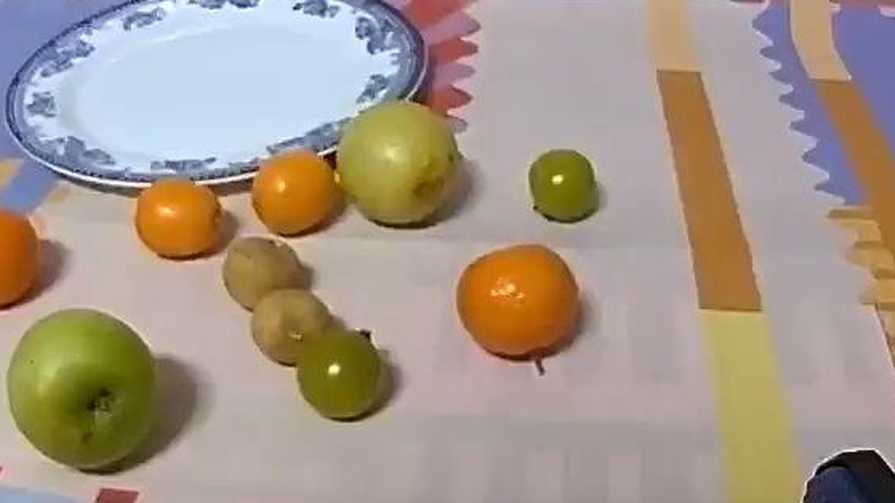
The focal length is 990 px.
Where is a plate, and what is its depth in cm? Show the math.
Pixel: (199, 82)
Edge pixels: (8, 124), (421, 42)
Size in pixels = √((421 - 8)² + (124 - 42)²) = 421 px
True size ≈ 21.7 cm
Distance = focal length × true size / size in pixels = 990 × 21.7 / 421 = 51.0 cm
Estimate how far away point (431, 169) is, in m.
0.383
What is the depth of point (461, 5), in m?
0.574
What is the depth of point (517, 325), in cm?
32.1
